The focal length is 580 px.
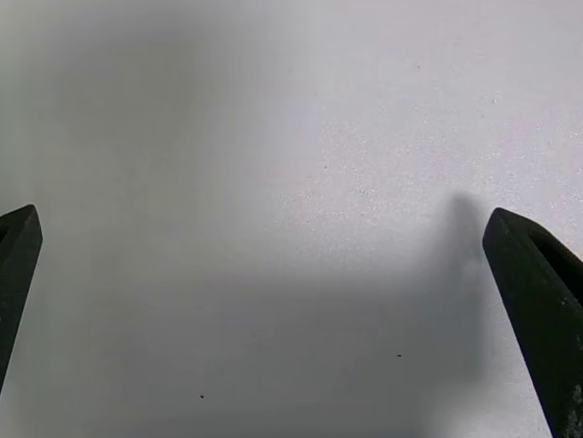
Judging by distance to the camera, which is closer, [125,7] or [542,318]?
[542,318]

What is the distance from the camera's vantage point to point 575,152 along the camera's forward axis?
0.482 ft

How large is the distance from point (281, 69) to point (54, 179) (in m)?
0.064

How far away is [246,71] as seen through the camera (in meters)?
0.149

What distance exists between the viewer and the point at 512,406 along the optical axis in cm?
14.1

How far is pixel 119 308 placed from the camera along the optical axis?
0.142 meters

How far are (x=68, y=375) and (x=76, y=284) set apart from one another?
0.023 m

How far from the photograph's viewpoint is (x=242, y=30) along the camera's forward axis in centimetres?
15.0

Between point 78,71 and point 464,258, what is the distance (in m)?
0.108

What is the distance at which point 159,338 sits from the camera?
14.2cm

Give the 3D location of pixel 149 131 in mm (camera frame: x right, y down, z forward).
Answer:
(-37, -22, 147)

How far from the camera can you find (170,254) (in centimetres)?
14.4

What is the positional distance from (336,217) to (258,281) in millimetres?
24

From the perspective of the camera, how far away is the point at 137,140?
147mm

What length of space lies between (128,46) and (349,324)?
0.090 meters

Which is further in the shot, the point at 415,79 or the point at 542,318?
the point at 415,79

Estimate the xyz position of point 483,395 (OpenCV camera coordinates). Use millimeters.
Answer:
(44, 42, 141)

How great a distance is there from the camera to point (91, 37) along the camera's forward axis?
14.9 cm

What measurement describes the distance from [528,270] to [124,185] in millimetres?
94

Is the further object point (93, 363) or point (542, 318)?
point (93, 363)

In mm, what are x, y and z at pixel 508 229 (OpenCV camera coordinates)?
(42, 2, 121)
